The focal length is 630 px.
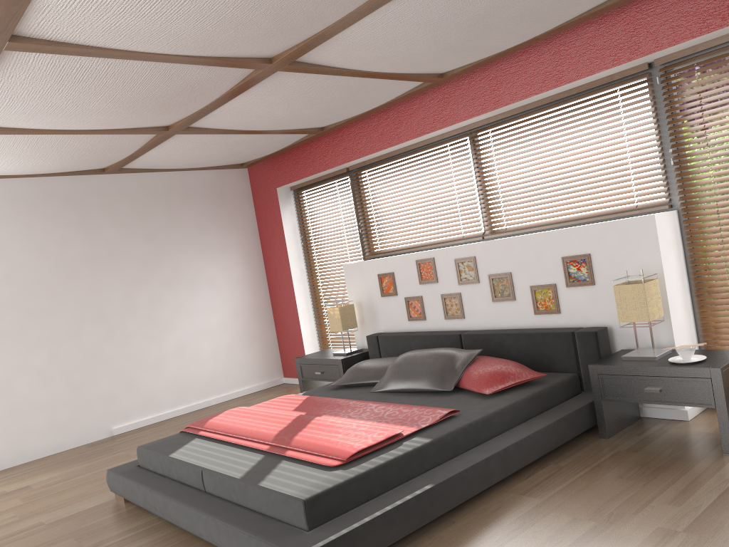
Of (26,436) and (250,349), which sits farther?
(250,349)

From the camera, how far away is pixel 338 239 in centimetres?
628

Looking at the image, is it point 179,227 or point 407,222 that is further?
point 179,227

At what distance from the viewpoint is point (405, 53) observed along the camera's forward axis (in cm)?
355

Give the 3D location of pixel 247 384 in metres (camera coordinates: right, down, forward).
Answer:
(-1.25, 1.18, 6.76)

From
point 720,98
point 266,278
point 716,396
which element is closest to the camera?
point 716,396

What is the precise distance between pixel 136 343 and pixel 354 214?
243 cm

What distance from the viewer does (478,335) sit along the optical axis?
4477 mm

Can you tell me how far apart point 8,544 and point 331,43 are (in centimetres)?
325

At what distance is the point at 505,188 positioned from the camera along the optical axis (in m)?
4.75

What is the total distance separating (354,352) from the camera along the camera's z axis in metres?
5.53

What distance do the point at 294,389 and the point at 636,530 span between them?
4450 millimetres

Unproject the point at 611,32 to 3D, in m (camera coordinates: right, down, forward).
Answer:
(1.47, -1.43, 3.74)

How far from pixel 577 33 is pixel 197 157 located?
320 cm

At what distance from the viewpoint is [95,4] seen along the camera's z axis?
2.39 meters

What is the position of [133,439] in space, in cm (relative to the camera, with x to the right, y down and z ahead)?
(-203, 145, 555)

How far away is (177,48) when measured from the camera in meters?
2.99

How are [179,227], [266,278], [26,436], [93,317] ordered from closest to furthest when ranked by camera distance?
[26,436] < [93,317] < [179,227] < [266,278]

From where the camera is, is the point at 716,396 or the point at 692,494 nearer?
the point at 692,494

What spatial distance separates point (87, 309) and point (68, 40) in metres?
3.55

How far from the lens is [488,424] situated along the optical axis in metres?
3.31

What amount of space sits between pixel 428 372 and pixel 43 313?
11.7 ft

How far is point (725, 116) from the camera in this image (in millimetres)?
3505
